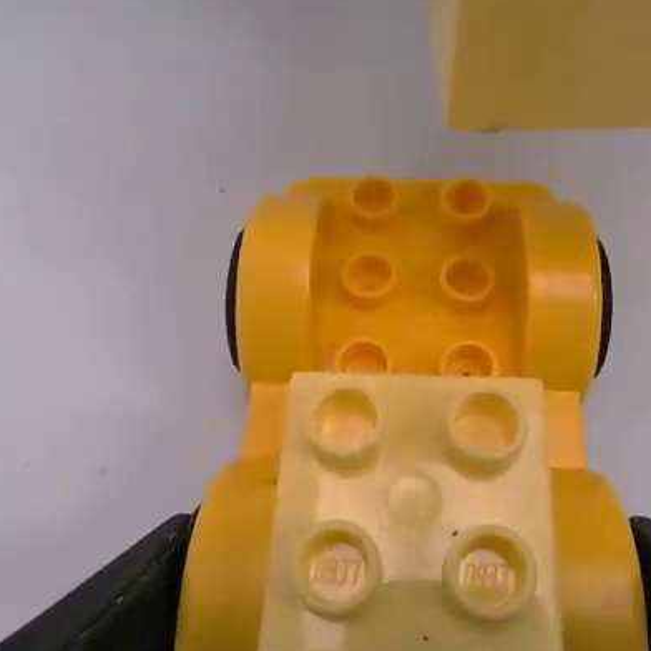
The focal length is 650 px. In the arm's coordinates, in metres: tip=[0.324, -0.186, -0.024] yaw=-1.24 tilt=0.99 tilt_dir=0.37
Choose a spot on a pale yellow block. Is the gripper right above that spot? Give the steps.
Pale yellow block: at (414, 485)
Where the gripper would land: (406, 553)
Offset right in the picture ≈ 0.003 m
Offset up in the picture ≈ 0.003 m
Picture right, in the arm's axes = (cos(yaw), sin(yaw)) = (cos(-1.24), sin(-1.24)) = (0.325, -0.946)
Picture up, in the arm's axes = (-sin(yaw), cos(yaw)) = (0.946, 0.325)
Move = offset right × picture right + offset up × picture up = 0.003 × (0.325, -0.946) + 0.003 × (0.946, 0.325) = (0.004, -0.002) m
New position = tip + move = (0.324, -0.186) + (0.004, -0.002) = (0.328, -0.188) m
Length of the move = √(0.004² + (-0.002)²) = 0.004 m
Lined up (within 0.02 m)? 0.004 < 0.02, so yes
